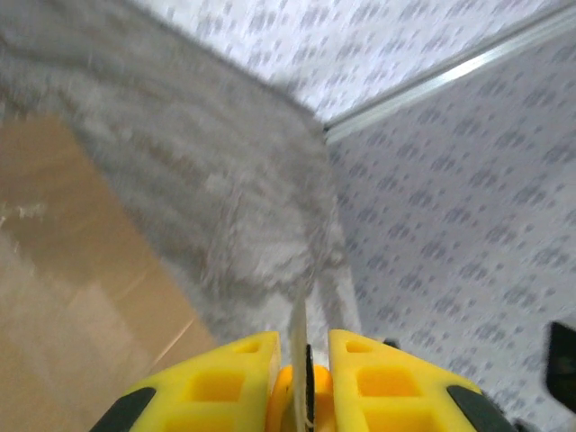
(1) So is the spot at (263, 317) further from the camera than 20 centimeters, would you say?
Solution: yes
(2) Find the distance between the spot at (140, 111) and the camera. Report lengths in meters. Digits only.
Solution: 0.461
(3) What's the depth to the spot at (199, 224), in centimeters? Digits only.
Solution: 48.5
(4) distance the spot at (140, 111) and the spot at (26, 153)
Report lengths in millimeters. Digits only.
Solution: 294
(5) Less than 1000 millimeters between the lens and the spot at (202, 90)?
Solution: yes
